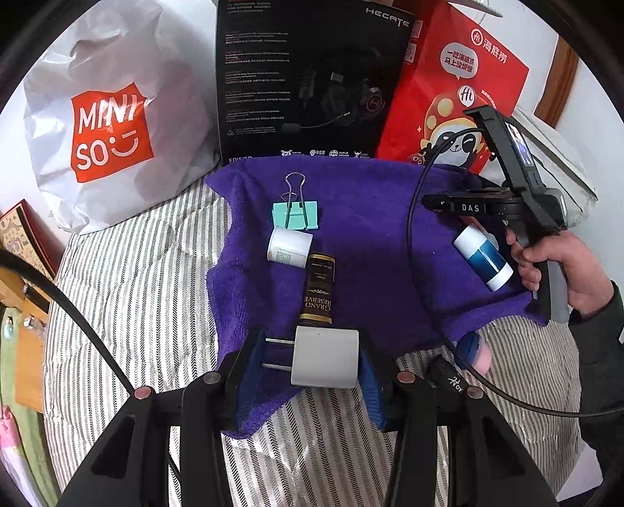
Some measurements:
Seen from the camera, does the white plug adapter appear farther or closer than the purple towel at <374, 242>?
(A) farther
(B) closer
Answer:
(B) closer
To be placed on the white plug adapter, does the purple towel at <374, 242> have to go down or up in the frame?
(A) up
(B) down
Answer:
(B) down
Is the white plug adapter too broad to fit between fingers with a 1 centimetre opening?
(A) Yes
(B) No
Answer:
(A) Yes
